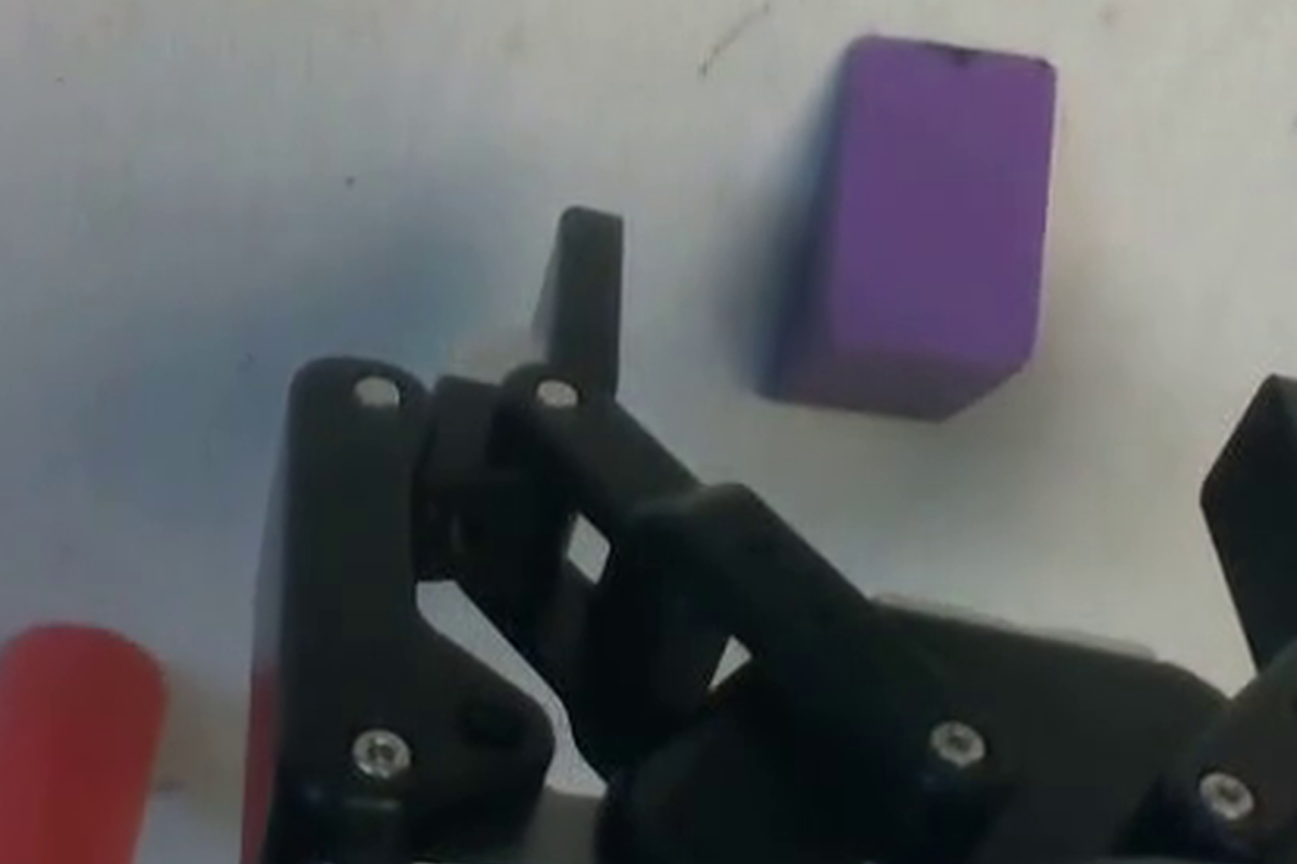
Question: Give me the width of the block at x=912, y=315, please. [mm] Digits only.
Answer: 31

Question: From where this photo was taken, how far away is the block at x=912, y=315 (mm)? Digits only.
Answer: 253

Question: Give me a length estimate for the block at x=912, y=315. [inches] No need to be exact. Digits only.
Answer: 2

